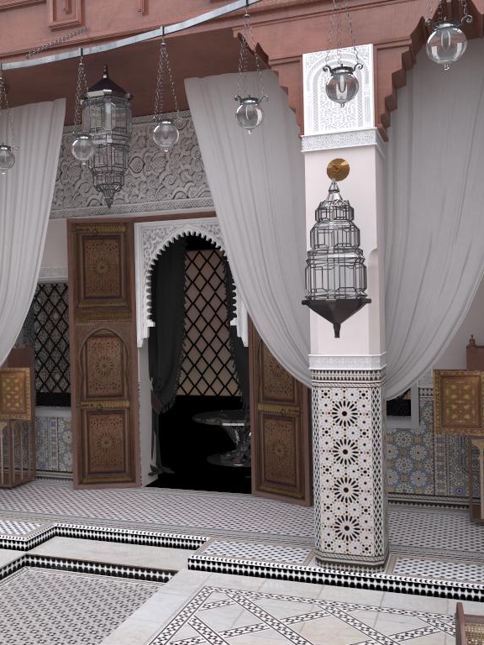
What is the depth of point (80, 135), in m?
2.35
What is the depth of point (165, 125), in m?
2.19
